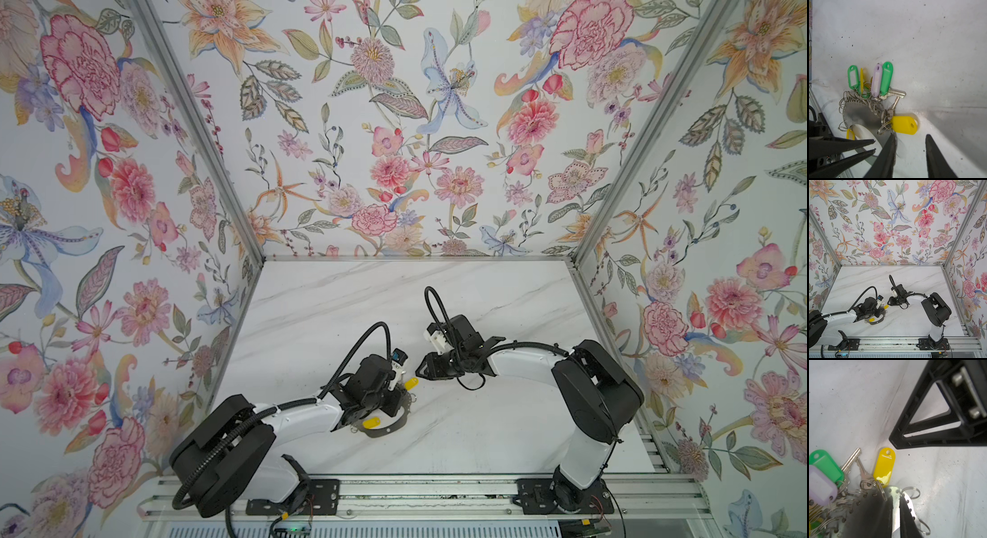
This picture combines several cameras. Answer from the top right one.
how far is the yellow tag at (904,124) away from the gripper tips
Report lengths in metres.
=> 0.036m
